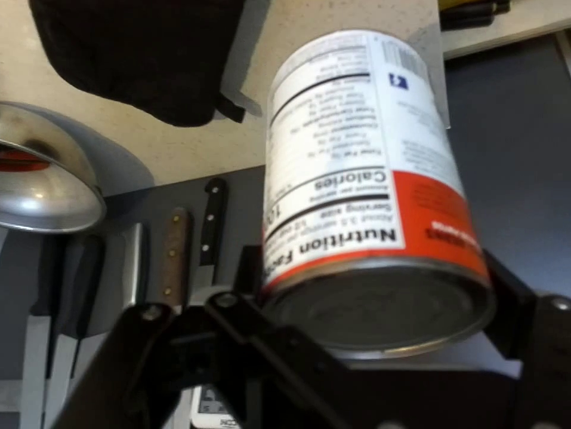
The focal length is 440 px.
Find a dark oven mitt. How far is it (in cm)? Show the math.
Position in the image: (136, 50)
Opposite edges: (50, 62), (225, 62)
Size in the image = 225 − 50 = 175 px
Physical size ≈ 13.7 cm
Depth = focal length × physical size / size in the image = 440 × 13.7 / 175 = 34.4 cm
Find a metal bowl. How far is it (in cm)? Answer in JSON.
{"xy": [46, 201], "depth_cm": 52.0}
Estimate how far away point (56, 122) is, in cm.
46.8
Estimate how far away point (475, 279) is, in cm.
12.3
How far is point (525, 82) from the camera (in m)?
0.45
